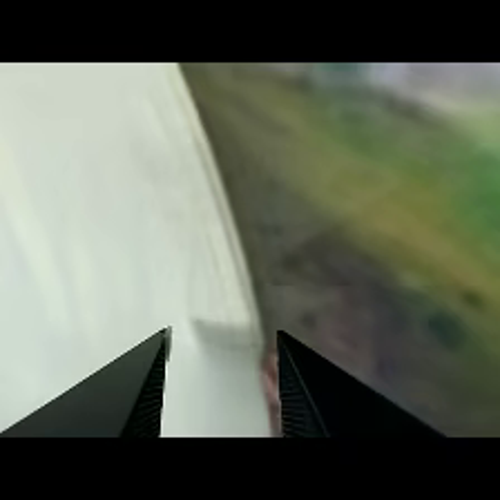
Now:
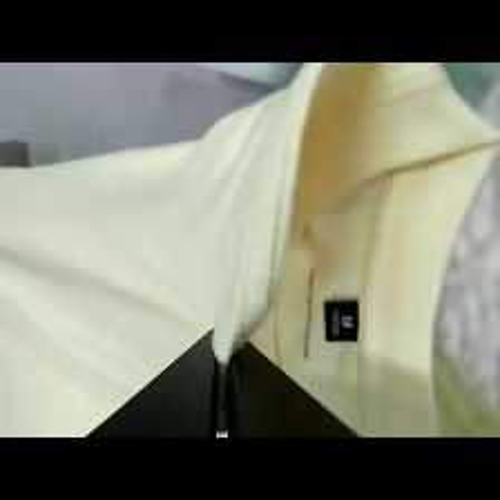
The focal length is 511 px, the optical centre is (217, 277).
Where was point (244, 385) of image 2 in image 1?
on the gripper
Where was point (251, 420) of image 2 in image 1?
on the gripper
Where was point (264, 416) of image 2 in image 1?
on the gripper
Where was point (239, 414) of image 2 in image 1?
on the gripper
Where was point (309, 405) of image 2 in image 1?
on the gripper
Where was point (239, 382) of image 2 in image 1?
on the gripper
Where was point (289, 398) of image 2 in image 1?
on the gripper
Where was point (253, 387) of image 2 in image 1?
on the gripper
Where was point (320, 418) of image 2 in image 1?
on the gripper
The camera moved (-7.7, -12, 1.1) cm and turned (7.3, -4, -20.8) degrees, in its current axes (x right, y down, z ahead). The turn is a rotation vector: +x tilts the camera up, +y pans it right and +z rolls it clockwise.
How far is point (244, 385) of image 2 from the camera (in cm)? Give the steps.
Match in image 1: it moves with the camera, so can't triangulate
Depth by eye ~ 12.5 cm
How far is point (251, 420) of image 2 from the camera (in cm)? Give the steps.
Match in image 1: it moves with the camera, so can't triangulate
Depth by eye ~ 10.8 cm
